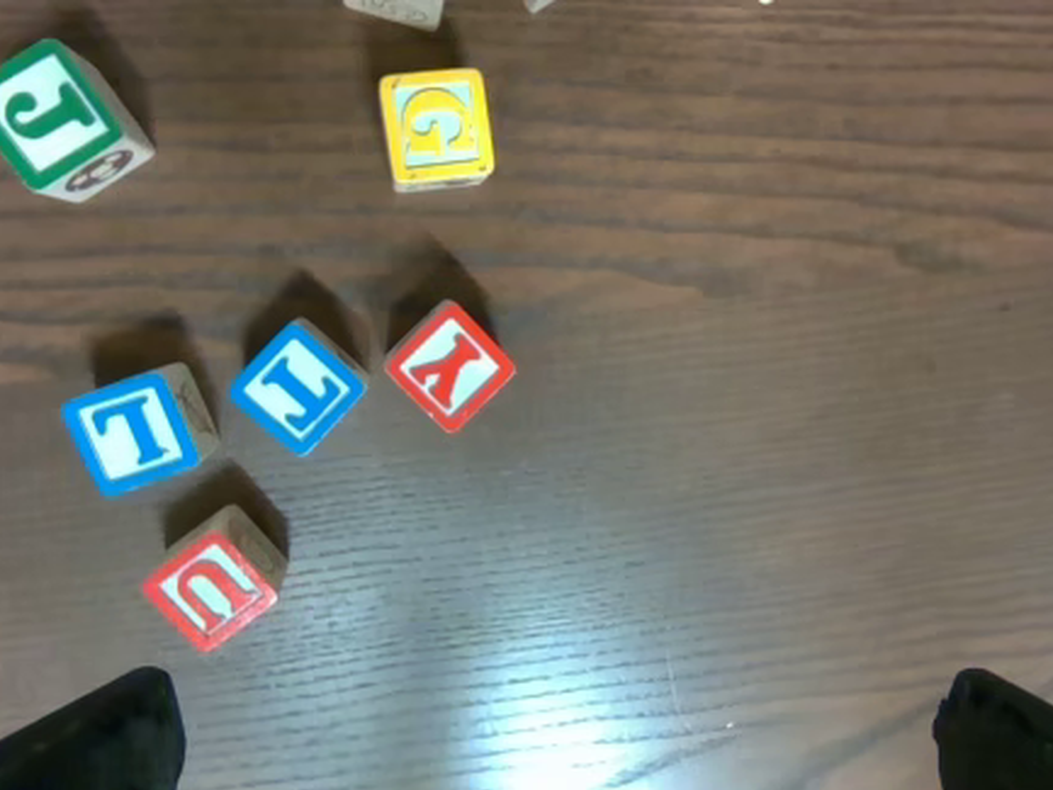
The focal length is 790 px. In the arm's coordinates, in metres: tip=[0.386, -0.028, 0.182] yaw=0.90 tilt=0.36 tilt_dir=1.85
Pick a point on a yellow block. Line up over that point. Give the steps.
Yellow block: pixel (431, 100)
Where the gripper would land: (435, 446)
Gap right in the picture ≈ -0.002 m
Gap up in the picture ≈ 0.107 m
Picture right, in the arm's axes = (cos(yaw), sin(yaw)) = (cos(0.90), sin(0.90)) = (0.622, 0.783)
Picture up, in the arm's axes = (-sin(yaw), cos(yaw)) = (-0.783, 0.622)
Move = gap right × picture right + gap up × picture up = -0.002 × (0.622, 0.783) + 0.107 × (-0.783, 0.622) = (-0.085, 0.065) m
Goal = tip + move = (0.386, -0.028) + (-0.085, 0.065) = (0.301, 0.037) m
Length of the move = √((-0.085)² + 0.065²) = 0.107 m
Lined up before moving (within 0.02 m)? 0.107 ≥ 0.02, so no
